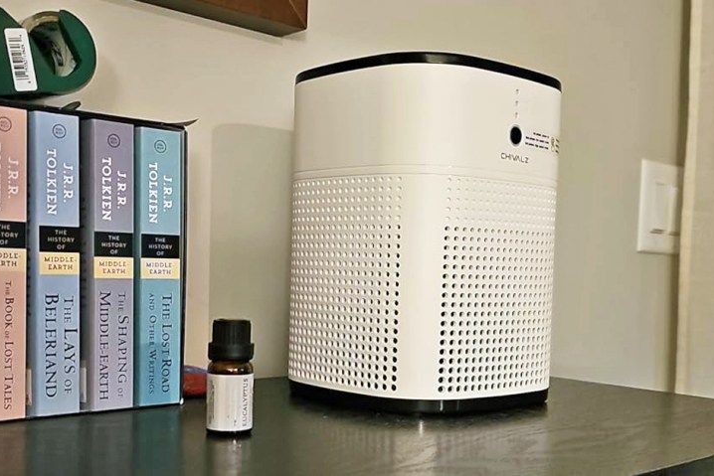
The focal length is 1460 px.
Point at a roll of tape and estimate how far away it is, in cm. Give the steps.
Location: (51, 41)
Endpoints: (35, 14), (69, 74)
Span in the image = √((69 − 35)² + (74 − 14)²) = 69 px
Physical span ≈ 4.0 cm
Depth = focal length × physical span ÷ span in the image = 1460 × 4.0 ÷ 69 = 84.6 cm
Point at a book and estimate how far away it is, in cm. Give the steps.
Location: (3, 262)
Endpoints: (0, 420), (3, 107)
Span in the image = √((3 − 0)² + (420 − 107)²) = 313 px
Physical span ≈ 16.8 cm
Depth = focal length × physical span ÷ span in the image = 1460 × 16.8 ÷ 313 = 78.4 cm
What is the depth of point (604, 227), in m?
1.31
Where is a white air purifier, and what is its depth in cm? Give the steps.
Location: (423, 234)
Endpoints: (417, 409), (432, 55)
Span in the image = √((432 − 417)² + (409 − 55)²) = 354 px
Physical span ≈ 21.4 cm
Depth = focal length × physical span ÷ span in the image = 1460 × 21.4 ÷ 354 = 88.3 cm
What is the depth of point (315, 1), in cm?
103.2
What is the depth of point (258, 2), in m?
0.97
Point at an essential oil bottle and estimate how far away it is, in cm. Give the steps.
Location: (230, 378)
Endpoints: (228, 433), (232, 319)
Span in the image = √((232 − 228)² + (433 − 319)²) = 114 px
Physical span ≈ 6.1 cm
Depth = focal length × physical span ÷ span in the image = 1460 × 6.1 ÷ 114 = 78.1 cm
